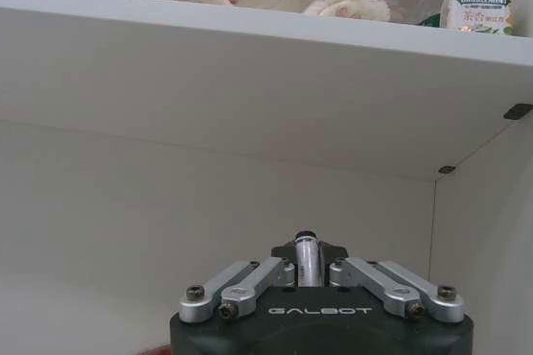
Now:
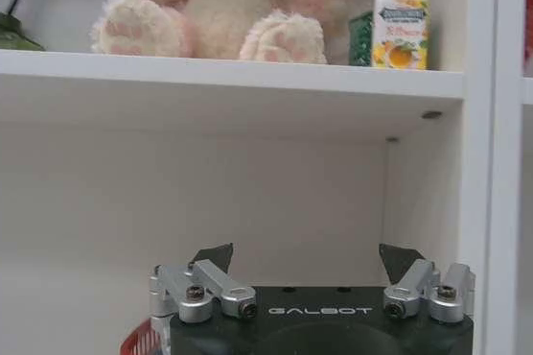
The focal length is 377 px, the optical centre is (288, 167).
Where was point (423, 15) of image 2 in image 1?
[507, 2]
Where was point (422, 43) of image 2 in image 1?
[507, 30]
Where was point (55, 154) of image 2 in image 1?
[66, 159]
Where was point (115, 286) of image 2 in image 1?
[101, 317]
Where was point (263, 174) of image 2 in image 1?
[291, 201]
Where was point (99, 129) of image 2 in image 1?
[118, 136]
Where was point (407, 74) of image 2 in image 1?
[504, 40]
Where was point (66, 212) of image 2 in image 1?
[64, 223]
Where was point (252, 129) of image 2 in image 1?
[288, 141]
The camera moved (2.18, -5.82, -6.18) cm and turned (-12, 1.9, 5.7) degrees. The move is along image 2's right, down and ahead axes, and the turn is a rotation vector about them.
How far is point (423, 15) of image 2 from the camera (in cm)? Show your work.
Same point in image 1: (507, 2)
Lens distortion: small
Corrected for the turn = (507, 2) rotated by (12, -1.9, -5.7) degrees = (495, -123)
Parallax in y = -123 - 15 = -138 px
Pixels from centre = -123 - 167 = -290 px
Depth = (focal length × move down - pixels from centre × move ahead) / parallax = (377 × (-5.82) - (-290) × (-6.18)) / (-138) = (-2194.14 - 1792.2) / (-138) = -3986.34 / (-138) = 28.9 cm
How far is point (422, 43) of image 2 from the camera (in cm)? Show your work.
Same point in image 1: (507, 30)
Lens distortion: small
Corrected for the turn = (507, 30) rotated by (12, -1.9, -5.7) degrees = (494, -88)
Parallax in y = -88 - 43 = -131 px
Pixels from centre = -88 - 167 = -255 px
Depth = (focal length × move down - pixels from centre × move ahead) / parallax = (377 × (-5.82) - (-255) × (-6.18)) / (-131) = (-2194.14 - 1575.9) / (-131) = -3770.04 / (-131) = 28.8 cm
